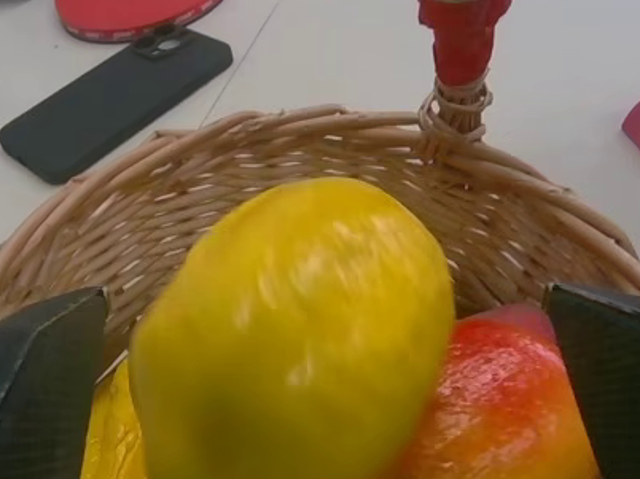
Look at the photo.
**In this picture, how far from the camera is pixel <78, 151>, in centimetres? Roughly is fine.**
37 cm.

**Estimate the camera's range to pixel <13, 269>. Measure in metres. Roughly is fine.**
0.19 m.

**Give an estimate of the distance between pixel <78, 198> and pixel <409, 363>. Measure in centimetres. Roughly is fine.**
14 cm.

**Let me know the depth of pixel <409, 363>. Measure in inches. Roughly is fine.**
4 in.

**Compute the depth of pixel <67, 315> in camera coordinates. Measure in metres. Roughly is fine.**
0.08 m.

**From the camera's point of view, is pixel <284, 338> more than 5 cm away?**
Yes.

